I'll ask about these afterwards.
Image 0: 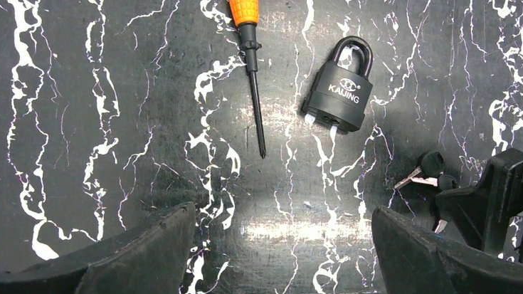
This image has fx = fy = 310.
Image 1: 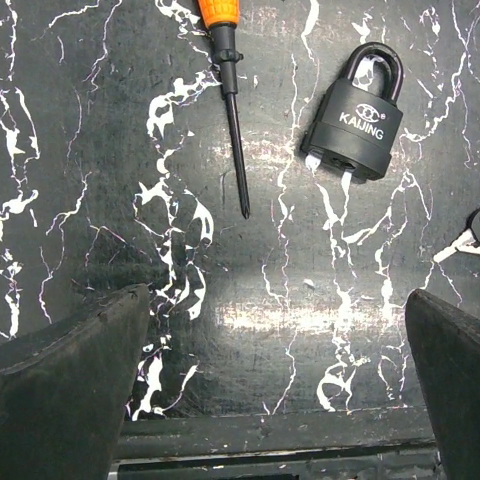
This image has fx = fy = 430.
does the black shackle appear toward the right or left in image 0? Right
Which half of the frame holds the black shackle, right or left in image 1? Right
